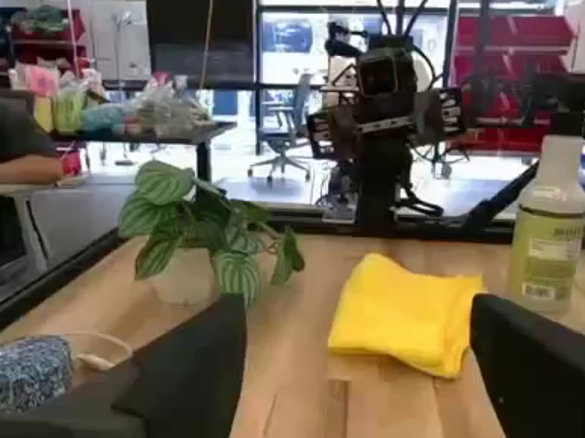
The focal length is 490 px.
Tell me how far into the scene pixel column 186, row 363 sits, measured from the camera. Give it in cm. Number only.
7.3

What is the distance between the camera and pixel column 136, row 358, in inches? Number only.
3.0

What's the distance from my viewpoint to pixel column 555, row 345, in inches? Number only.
3.0

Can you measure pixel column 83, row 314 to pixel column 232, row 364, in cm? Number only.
40.4

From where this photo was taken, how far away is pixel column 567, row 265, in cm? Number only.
44.7

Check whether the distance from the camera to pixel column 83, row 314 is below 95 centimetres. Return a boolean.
True

